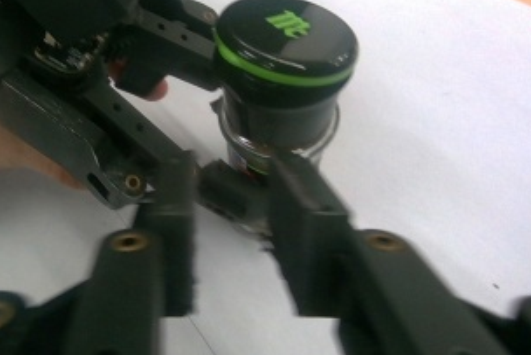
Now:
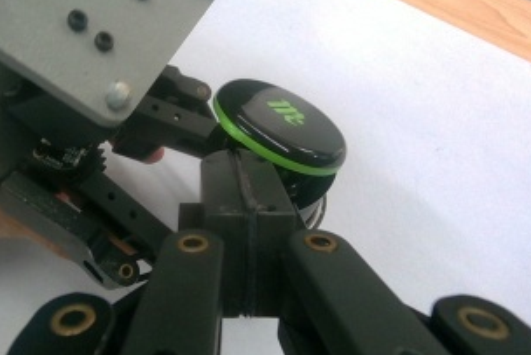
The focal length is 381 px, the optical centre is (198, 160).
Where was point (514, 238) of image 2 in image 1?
[523, 177]
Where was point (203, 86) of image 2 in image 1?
[209, 11]
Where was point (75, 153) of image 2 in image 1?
[79, 56]
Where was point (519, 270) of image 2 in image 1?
[529, 206]
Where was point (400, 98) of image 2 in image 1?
[407, 46]
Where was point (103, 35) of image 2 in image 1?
out of view
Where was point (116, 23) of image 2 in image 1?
out of view
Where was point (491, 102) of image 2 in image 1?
[499, 48]
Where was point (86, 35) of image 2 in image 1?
out of view
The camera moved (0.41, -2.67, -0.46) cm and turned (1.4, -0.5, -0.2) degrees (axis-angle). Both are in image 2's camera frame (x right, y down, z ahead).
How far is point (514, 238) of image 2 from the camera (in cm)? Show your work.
Match in image 1: (523, 177)
Lens distortion: small
Without the rotation = (523, 177) rotated by (-1.4, 0.5, 0.2) degrees = (529, 188)
Parallax in y = 188 - 238 = -50 px
Pixels from centre = 188 - 160 = 28 px
Depth = (focal length * move down - pixels from centre * move ahead) / parallax = (381 * (-2.67) - 28 * (-0.46)) / (-50) = (-1017.27 - (-12.88)) / (-50) = -1004.39 / (-50) = 20.1 cm
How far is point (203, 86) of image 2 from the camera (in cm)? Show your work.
Match in image 1: (209, 11)
Lens distortion: small
Without the rotation = (209, 11) rotated by (-1.4, 0.5, 0.2) degrees = (213, 22)
Parallax in y = 22 - 86 = -64 px
Pixels from centre = 22 - 160 = -138 px
Depth = (focal length * move down - pixels from centre * move ahead) / parallax = (381 * (-2.67) - (-138) * (-0.46)) / (-64) = (-1017.27 - 63.48) / (-64) = -1080.75 / (-64) = 16.9 cm
